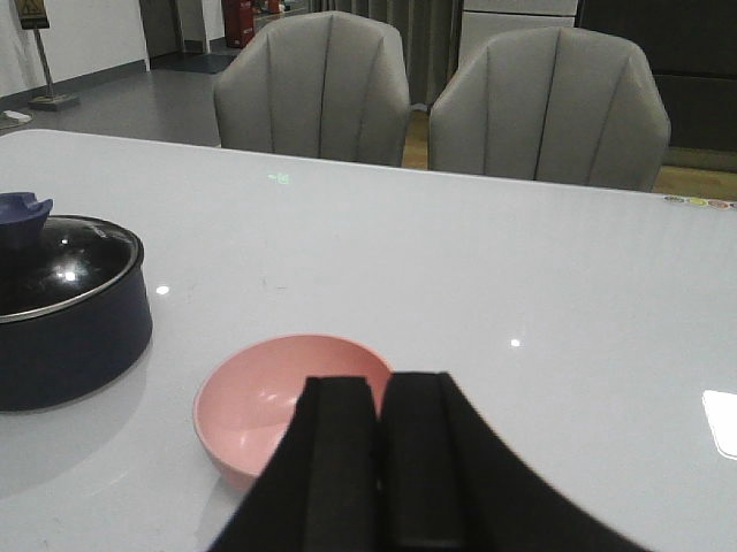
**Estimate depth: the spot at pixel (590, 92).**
roughly 1196 millimeters

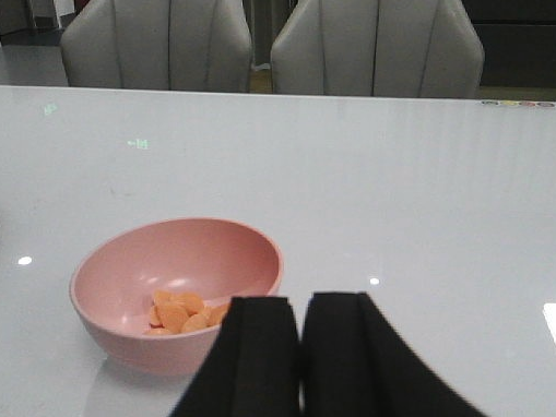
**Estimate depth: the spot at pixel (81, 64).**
roughly 1325 millimeters

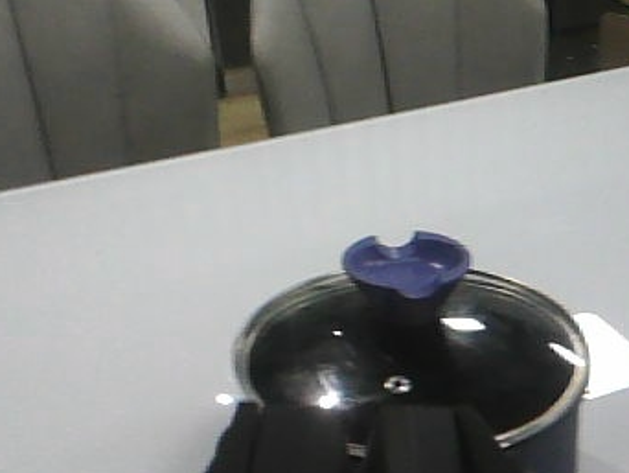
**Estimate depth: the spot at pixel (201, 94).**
roughly 1299 millimeters

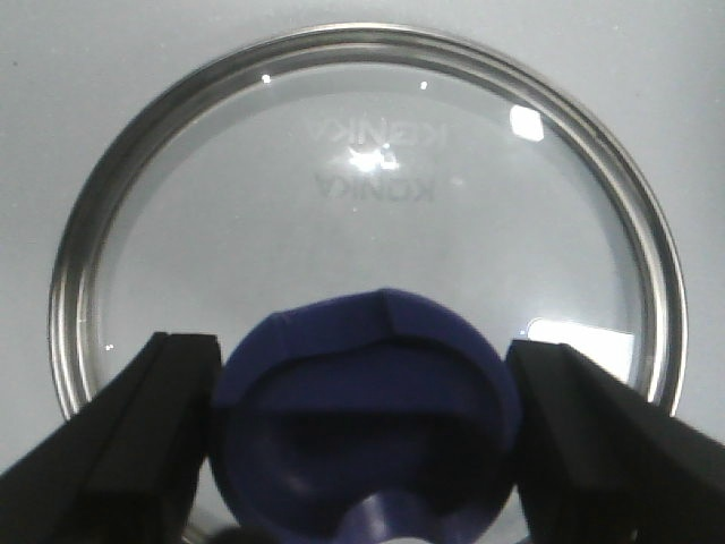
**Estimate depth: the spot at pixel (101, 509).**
roughly 70 millimeters

